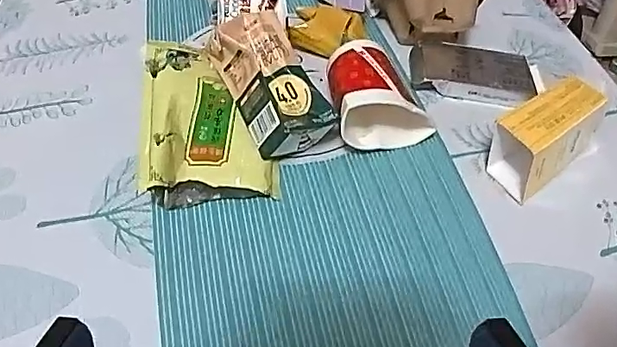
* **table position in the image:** (19, 153)
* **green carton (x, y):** (286, 110)
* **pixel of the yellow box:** (550, 135)
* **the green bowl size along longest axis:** not in the image
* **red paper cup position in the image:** (377, 101)
